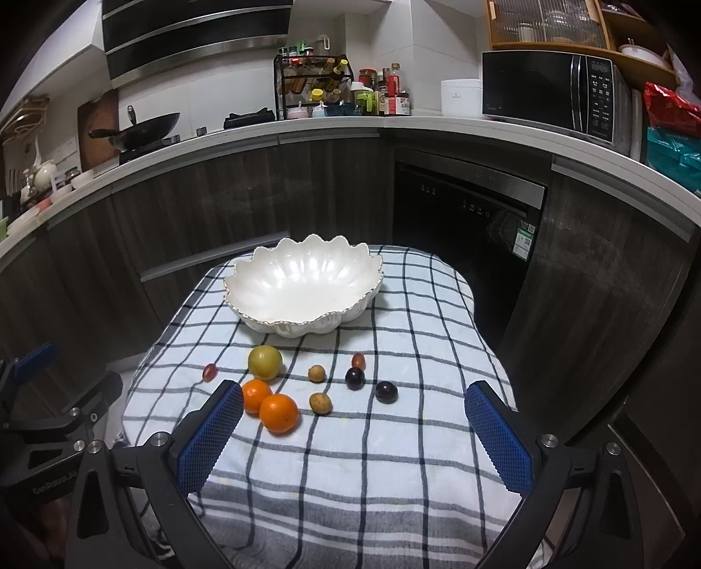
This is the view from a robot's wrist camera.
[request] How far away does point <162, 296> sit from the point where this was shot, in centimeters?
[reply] 82.6 cm
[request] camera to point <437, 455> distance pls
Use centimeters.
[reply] 25.0 cm
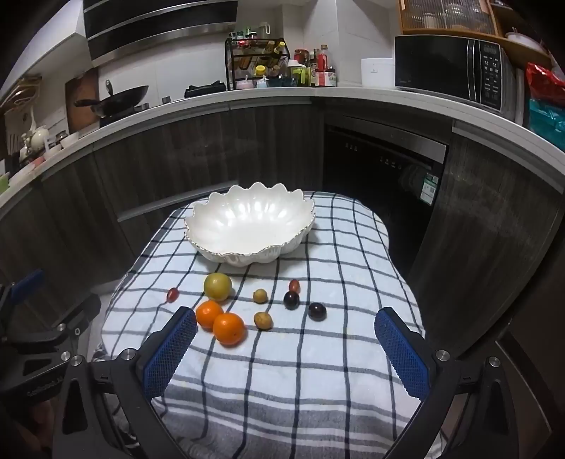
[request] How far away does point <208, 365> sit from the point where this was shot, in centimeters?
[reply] 25.4 cm
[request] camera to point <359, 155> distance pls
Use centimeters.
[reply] 72.9 cm
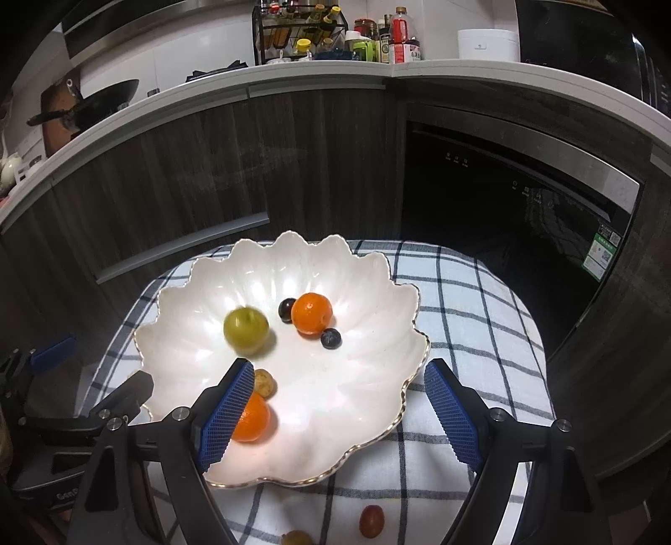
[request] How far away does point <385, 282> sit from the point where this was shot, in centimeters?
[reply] 26.8 cm
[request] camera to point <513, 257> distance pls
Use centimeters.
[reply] 43.9 cm
